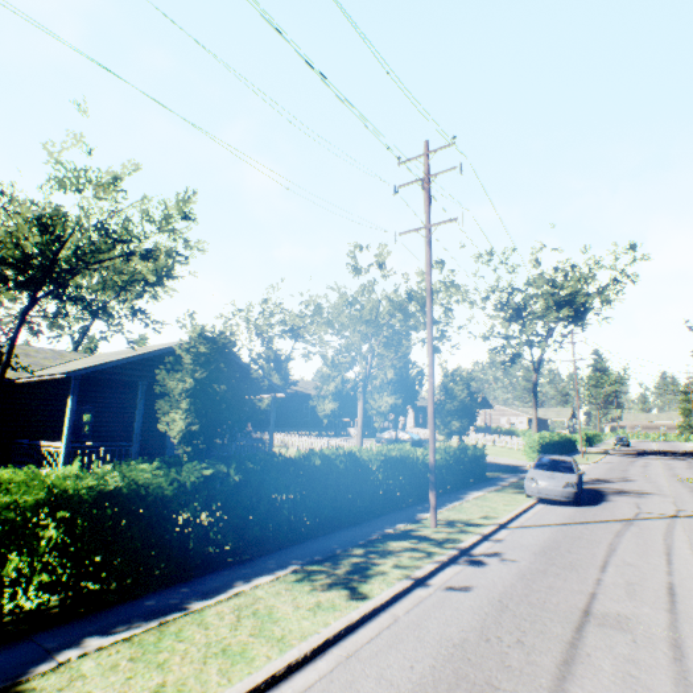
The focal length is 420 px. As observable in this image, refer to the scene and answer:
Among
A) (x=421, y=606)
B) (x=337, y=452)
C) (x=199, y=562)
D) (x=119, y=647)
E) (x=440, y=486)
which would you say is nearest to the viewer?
(x=119, y=647)

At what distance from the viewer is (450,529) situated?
11390 millimetres

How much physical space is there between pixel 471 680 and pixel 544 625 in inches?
79.8

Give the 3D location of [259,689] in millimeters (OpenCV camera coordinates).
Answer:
(-941, 3747, 4654)

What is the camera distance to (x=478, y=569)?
28.3ft

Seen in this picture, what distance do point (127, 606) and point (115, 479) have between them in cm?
191

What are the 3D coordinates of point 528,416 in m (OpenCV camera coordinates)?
(32.55, 12.65, 74.58)

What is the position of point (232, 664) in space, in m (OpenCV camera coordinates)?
(-1.32, 3.73, 5.00)

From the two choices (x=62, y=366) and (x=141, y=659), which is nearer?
(x=141, y=659)

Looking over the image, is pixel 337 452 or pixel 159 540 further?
pixel 337 452

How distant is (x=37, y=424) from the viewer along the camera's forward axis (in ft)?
61.3

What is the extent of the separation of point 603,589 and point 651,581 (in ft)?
4.02

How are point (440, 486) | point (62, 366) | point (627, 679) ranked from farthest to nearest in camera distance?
point (62, 366) → point (440, 486) → point (627, 679)

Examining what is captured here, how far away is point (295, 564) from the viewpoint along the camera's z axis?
856 cm

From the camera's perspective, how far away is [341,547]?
9.76 meters

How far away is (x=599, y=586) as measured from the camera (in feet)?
25.3

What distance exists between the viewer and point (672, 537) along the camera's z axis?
11.1 m

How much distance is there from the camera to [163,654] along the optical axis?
5229 mm

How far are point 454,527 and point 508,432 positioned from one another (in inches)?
2688

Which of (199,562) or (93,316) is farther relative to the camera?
(93,316)

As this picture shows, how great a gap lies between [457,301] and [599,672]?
18.2 metres

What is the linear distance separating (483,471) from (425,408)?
4171 cm

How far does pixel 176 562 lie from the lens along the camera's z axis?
7606mm
